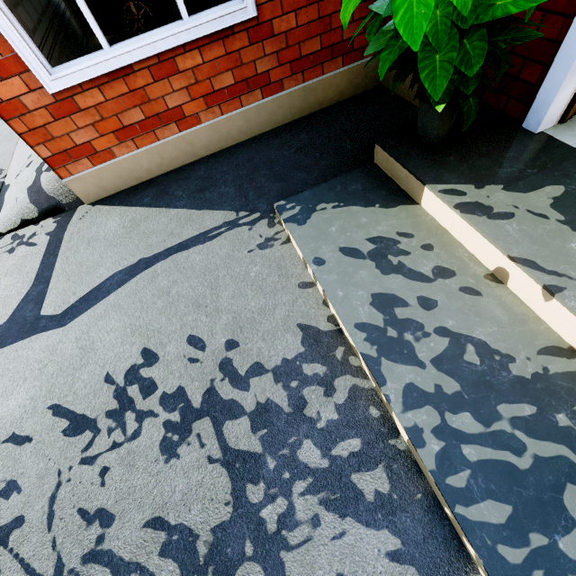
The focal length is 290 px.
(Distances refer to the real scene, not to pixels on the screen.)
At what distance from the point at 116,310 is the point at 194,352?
0.90 metres

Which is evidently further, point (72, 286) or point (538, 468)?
point (72, 286)

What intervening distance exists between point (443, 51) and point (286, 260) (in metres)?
1.56

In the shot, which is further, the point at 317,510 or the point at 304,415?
the point at 304,415

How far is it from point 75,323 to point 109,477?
4.34 ft

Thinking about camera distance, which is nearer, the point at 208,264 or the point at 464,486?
the point at 464,486

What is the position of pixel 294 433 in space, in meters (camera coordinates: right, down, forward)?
(0.04, 0.85, 1.69)

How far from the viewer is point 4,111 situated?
2555 millimetres

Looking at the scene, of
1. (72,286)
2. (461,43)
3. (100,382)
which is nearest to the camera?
(461,43)

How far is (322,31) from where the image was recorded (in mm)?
2979

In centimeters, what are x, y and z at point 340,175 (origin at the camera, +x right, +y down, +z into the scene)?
(52, -112, 285)

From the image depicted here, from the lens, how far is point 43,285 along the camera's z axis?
2785 mm

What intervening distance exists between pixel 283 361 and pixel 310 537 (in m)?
0.91

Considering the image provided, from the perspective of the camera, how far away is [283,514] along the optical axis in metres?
1.50

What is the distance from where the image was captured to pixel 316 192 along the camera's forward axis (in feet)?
8.39

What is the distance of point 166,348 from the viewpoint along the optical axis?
2156 millimetres

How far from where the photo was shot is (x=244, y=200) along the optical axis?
9.57 feet

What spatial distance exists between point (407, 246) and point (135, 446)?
2.25m

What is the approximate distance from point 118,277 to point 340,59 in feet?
10.9

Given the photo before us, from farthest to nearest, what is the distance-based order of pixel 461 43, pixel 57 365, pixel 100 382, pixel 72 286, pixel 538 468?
pixel 72 286 → pixel 57 365 → pixel 100 382 → pixel 461 43 → pixel 538 468

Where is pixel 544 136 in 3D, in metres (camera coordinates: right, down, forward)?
(1.89, -1.12, 2.12)

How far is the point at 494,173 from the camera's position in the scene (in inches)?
79.4

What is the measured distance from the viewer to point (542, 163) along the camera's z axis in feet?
6.51
